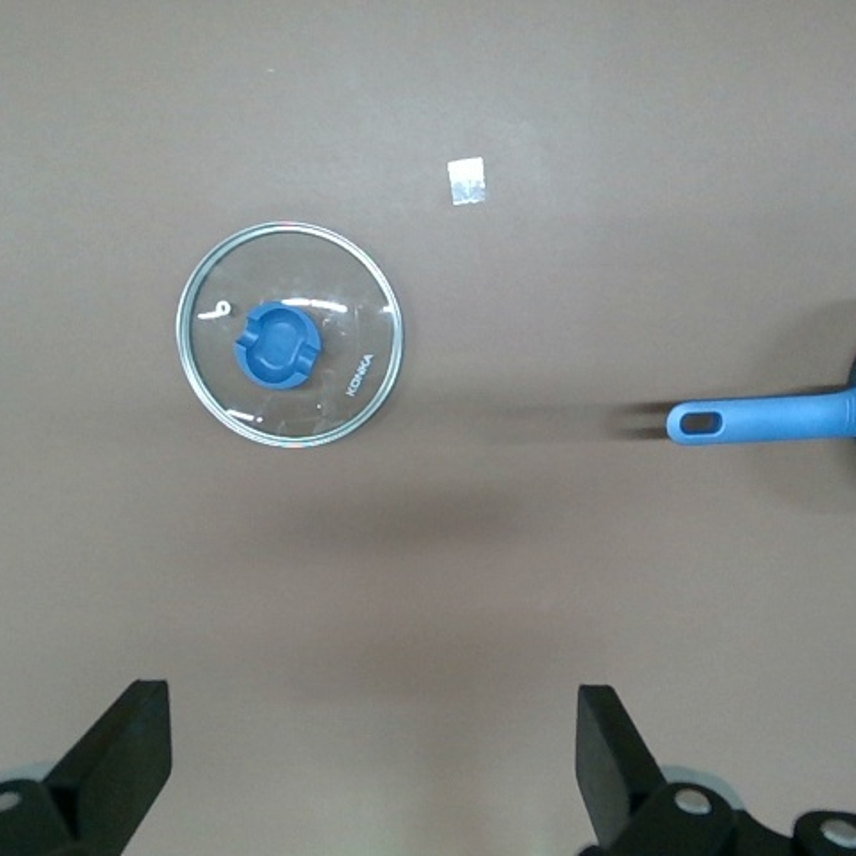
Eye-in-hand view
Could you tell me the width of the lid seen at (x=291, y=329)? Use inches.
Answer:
6.7
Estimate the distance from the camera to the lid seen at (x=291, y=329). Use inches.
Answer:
19.2
